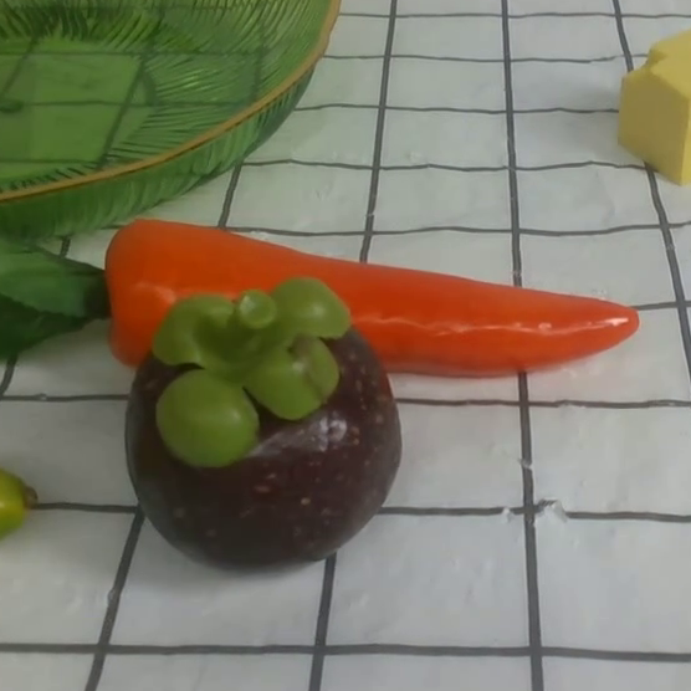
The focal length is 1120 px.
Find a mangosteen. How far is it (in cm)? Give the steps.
Location: (262, 410)
Edge pixels: (238, 295), (284, 565)
Apparent size = sqrt((284 - 238)^2 + (565 - 295)^2) = 274 px
Physical size ≈ 6.3 cm
Distance = focal length * physical size / apparent size = 1120 * 6.3 / 274 = 25.8 cm
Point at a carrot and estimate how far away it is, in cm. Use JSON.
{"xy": [445, 323], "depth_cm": 31.7}
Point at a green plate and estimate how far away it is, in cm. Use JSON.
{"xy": [52, 59], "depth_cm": 46.8}
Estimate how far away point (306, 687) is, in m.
0.257
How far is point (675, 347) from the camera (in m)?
0.342
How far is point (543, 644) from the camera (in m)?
0.266
